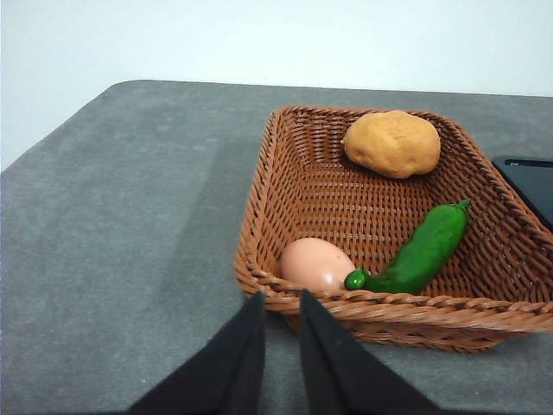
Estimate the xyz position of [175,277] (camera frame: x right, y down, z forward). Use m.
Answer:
(-0.080, 0.052, 0.292)

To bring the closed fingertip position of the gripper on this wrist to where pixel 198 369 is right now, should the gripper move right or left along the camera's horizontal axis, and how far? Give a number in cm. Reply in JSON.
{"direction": "left", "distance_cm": 1.8}

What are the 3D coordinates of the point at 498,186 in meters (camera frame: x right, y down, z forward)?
(0.164, -0.016, 0.300)

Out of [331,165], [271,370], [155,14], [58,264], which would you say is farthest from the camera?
[155,14]

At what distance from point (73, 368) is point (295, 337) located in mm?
131

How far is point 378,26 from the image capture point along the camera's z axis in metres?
0.659

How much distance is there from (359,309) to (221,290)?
12.1cm

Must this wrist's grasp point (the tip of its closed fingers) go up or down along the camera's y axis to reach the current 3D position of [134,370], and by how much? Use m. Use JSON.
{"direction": "down", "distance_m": 0.065}

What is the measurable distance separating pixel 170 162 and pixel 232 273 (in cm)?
19.6

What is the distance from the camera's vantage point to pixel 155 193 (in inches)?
15.26

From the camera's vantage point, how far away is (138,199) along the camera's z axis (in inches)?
14.86

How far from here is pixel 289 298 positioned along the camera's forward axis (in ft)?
0.656

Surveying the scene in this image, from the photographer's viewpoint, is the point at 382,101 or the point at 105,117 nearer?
the point at 105,117

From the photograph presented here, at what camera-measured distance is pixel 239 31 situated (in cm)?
65.6

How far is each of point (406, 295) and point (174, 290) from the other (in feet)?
0.536

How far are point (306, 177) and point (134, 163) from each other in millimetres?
192

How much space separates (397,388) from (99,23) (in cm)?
73.1

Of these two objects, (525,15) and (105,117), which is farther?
(525,15)

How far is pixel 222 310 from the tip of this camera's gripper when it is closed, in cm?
15.6

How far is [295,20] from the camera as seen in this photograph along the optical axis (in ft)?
2.132

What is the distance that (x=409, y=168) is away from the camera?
1.254ft

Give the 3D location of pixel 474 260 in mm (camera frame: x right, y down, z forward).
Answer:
(141, 39, 289)

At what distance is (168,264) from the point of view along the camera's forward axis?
304 mm

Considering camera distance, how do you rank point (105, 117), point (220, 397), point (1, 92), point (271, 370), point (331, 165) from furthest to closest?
point (1, 92), point (105, 117), point (331, 165), point (271, 370), point (220, 397)

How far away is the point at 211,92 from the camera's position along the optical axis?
664 millimetres

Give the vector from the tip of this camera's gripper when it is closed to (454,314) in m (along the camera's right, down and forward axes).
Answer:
(0.083, 0.022, 0.069)
